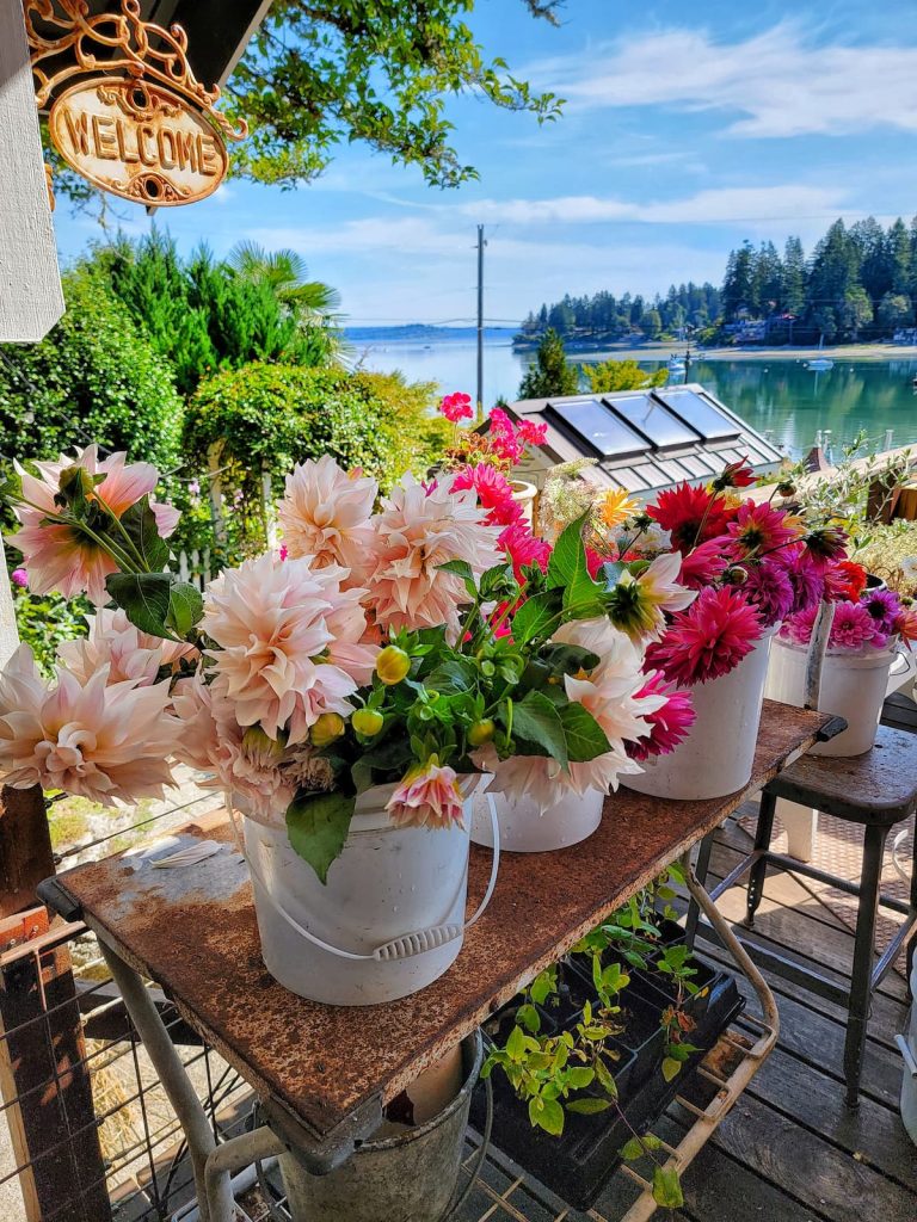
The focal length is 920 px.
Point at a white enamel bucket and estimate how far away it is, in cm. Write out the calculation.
Pixel: (362, 906)
Opposite edges: (259, 927), (494, 881)
Apparent span = √((494 − 259)² + (927 − 881)²) = 239 px
Actual span ≈ 22.6 cm
Distance from the camera = focal length × actual span ÷ apparent span = 920 × 22.6 ÷ 239 = 87.0 cm
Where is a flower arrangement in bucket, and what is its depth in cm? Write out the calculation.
Pixel: (717, 612)
Opposite edges: (702, 488), (712, 796)
Apparent span = √((712 − 702)² + (796 − 488)²) = 308 px
Actual span ≈ 38.5 cm
Distance from the camera = focal length × actual span ÷ apparent span = 920 × 38.5 ÷ 308 = 115.0 cm
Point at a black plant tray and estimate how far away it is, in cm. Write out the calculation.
Pixel: (632, 1078)
Opposite edges: (522, 1166), (725, 973)
Apparent span = √((725 − 522)² + (1166 − 973)²) = 280 px
Actual span ≈ 44.0 cm
Distance from the camera = focal length × actual span ÷ apparent span = 920 × 44.0 ÷ 280 = 144.6 cm
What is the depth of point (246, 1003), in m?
0.910
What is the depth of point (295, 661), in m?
0.692
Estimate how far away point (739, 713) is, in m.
1.212
